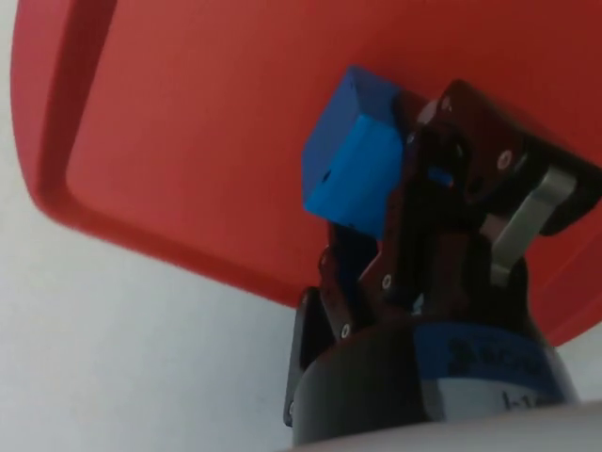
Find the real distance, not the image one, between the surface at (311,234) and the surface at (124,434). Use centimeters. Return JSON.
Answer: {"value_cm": 27.2}
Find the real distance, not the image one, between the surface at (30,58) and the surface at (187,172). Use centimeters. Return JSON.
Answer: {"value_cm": 10.2}
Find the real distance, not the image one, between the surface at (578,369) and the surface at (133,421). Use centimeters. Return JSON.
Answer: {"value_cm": 37.0}
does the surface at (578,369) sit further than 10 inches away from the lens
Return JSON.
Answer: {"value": true}
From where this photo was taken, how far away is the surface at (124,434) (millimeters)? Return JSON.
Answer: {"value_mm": 503}
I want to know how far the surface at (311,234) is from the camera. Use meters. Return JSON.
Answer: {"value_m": 0.372}
